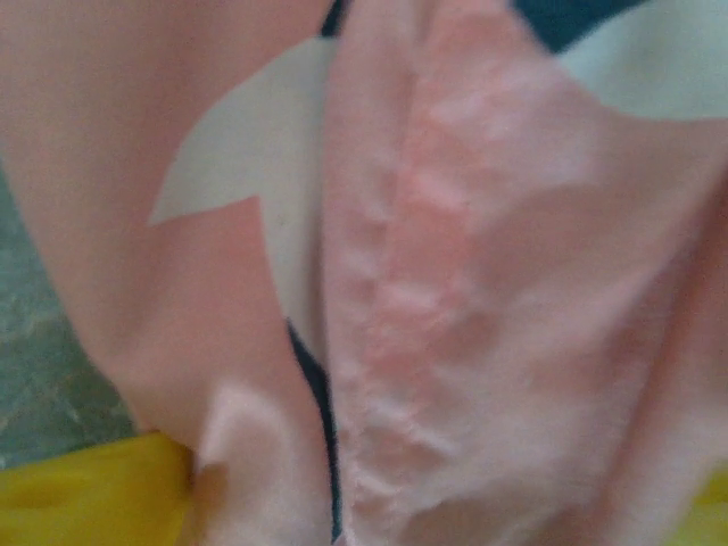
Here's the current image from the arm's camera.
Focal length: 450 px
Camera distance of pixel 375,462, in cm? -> It's roughly 8.0 centimetres from the lens.
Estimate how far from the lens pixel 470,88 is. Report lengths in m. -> Close to 0.070 metres.
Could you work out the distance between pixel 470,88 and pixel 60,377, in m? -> It's about 0.089 metres.
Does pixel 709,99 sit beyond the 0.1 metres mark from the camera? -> nope
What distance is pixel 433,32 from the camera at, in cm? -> I'd say 6.8 centimetres.
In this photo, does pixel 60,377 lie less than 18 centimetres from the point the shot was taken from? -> yep
